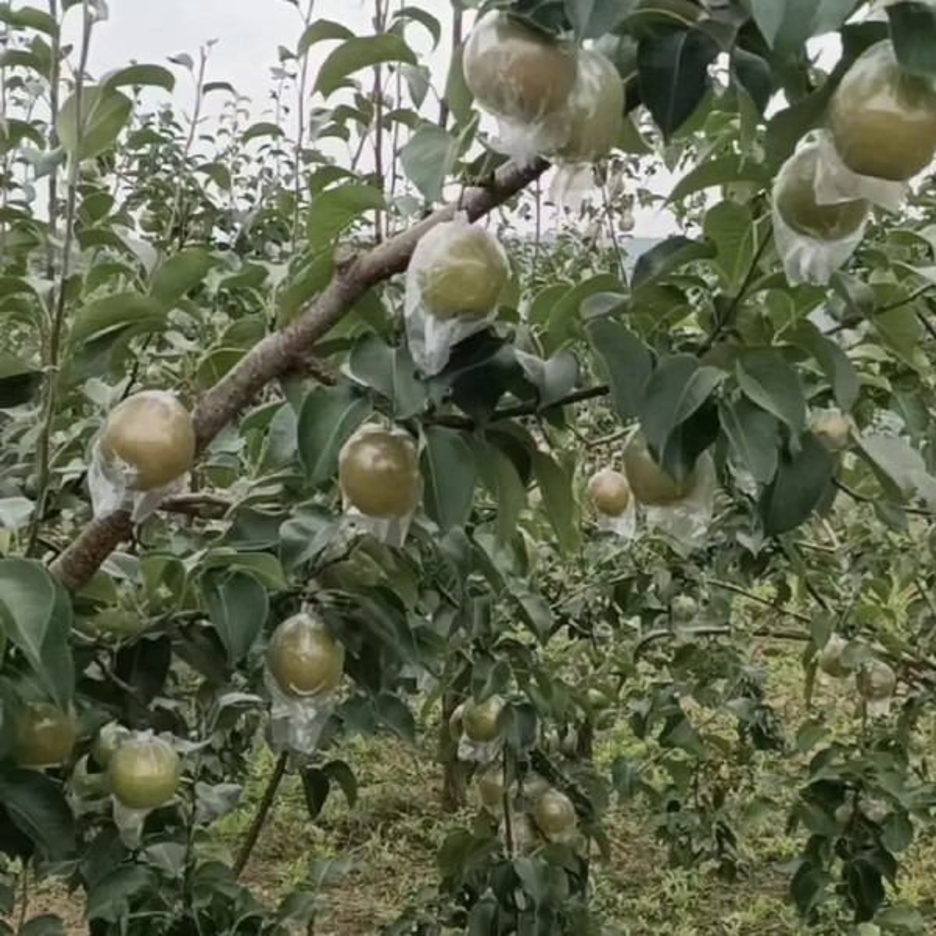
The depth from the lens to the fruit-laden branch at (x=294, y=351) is 1.94 metres.
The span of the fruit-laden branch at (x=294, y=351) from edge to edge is 0.04 metres.
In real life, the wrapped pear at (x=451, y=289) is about 0.13 metres long.
